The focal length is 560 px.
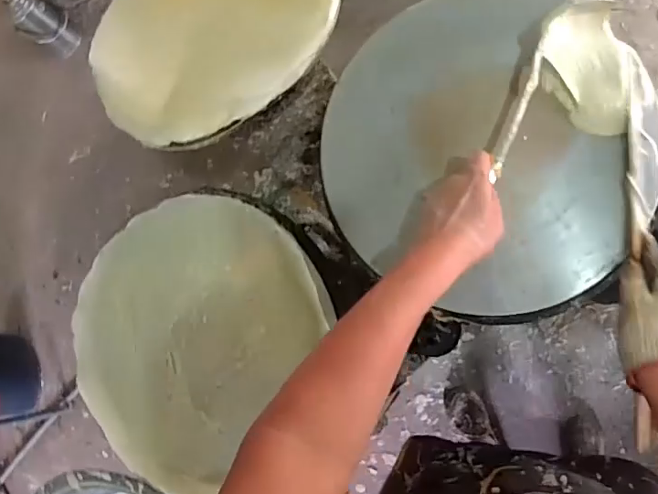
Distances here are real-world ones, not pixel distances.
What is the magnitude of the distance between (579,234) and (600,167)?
0.078m

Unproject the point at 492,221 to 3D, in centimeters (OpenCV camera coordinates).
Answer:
(14.5, -2.2, 48.7)

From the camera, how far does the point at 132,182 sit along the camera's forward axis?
5.621 feet

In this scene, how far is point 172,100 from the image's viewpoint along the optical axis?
0.691m

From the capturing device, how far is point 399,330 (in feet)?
1.411

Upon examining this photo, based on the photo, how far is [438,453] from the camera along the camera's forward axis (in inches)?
31.76

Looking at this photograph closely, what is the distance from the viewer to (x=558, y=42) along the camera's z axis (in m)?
0.563

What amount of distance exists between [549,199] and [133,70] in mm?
564

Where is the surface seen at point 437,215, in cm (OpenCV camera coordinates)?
(9.6, -2.8, 49.1)

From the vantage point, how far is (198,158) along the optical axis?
5.561 ft

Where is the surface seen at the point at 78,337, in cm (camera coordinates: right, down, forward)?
(-35.1, 12.8, 71.3)

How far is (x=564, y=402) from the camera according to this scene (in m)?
1.284

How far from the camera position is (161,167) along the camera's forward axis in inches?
68.01

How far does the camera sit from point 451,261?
460 mm

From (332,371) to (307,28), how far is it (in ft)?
1.470
